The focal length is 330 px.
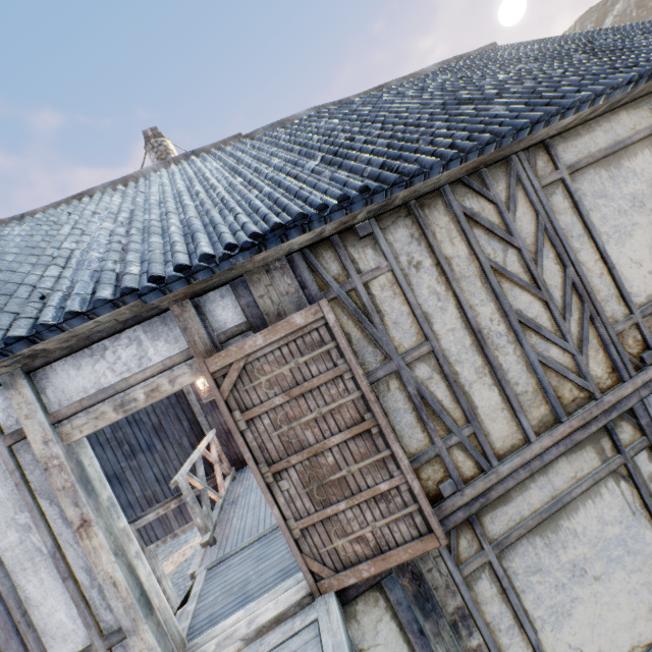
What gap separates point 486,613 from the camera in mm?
3059

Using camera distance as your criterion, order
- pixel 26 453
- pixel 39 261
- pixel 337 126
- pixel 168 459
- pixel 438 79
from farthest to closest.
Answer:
pixel 168 459 → pixel 438 79 → pixel 337 126 → pixel 39 261 → pixel 26 453

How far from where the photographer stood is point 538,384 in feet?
11.0

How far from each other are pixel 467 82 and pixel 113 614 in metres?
7.35

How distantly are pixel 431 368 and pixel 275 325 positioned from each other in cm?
159

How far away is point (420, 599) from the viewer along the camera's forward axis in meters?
2.92

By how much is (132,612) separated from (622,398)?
495 centimetres

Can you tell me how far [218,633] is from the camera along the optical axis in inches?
112

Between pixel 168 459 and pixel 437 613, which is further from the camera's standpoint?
pixel 168 459

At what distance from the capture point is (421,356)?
3.15 metres

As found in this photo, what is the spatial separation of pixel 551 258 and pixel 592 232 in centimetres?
58

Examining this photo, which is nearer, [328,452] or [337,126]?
[328,452]

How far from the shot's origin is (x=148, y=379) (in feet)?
9.05

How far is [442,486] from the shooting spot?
120 inches

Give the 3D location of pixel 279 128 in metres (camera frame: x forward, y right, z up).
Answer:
(6.09, -0.87, 3.68)

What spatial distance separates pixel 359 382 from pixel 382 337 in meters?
0.64

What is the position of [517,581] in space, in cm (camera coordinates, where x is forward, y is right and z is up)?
(313, 184, -245)

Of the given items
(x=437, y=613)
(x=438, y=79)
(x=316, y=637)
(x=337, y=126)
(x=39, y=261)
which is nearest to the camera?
(x=316, y=637)

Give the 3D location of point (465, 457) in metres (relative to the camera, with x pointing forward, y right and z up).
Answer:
(3.16, 1.35, -1.28)

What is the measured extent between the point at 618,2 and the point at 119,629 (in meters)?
114

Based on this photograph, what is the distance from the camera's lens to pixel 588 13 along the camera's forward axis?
240 ft

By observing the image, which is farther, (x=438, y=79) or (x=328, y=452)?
(x=438, y=79)

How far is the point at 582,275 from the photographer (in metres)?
3.50
